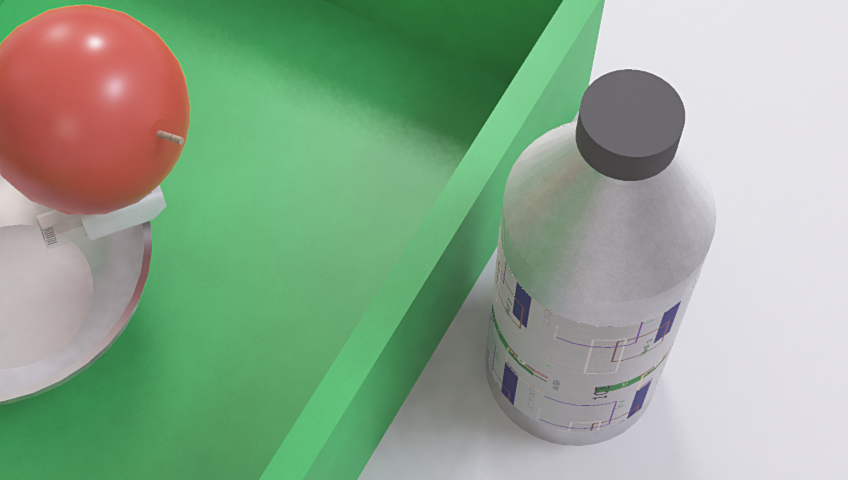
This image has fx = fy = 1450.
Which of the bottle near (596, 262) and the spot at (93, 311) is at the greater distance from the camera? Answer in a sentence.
Between the bottle near (596, 262) and the spot at (93, 311), the greater distance from the camera belongs to the spot at (93, 311).
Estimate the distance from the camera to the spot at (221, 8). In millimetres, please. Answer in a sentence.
The scene depth at the spot at (221, 8) is 642 millimetres.
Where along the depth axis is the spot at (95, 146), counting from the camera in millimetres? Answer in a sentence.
Looking through the camera, the spot at (95, 146) is about 482 millimetres away.
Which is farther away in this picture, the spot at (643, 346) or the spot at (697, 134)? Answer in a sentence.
Between the spot at (643, 346) and the spot at (697, 134), the greater distance from the camera belongs to the spot at (697, 134).
